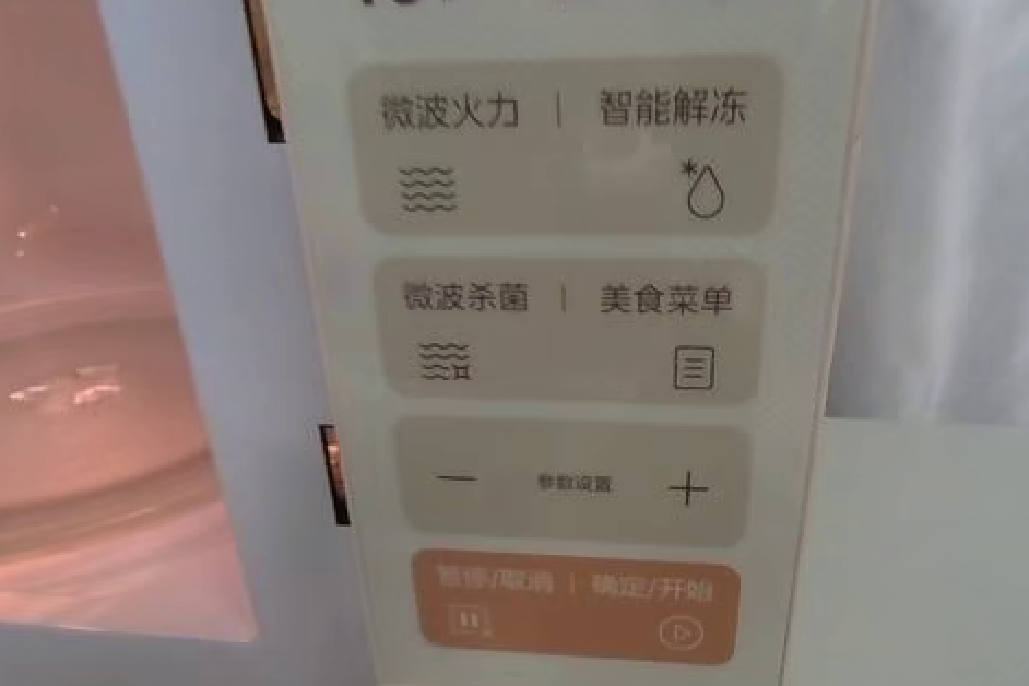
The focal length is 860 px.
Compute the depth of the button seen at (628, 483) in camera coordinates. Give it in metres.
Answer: 0.141
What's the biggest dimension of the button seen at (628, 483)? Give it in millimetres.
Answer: 58
